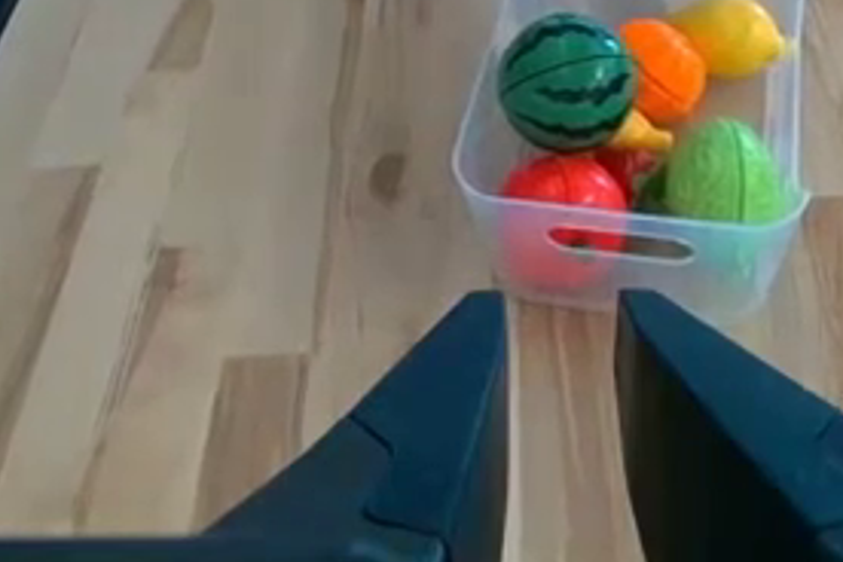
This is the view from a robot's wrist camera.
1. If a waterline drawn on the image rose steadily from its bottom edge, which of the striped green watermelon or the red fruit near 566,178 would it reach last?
the striped green watermelon
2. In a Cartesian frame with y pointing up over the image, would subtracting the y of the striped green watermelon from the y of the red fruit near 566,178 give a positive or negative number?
negative
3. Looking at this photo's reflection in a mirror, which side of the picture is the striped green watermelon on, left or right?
left
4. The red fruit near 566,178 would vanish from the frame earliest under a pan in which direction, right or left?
left
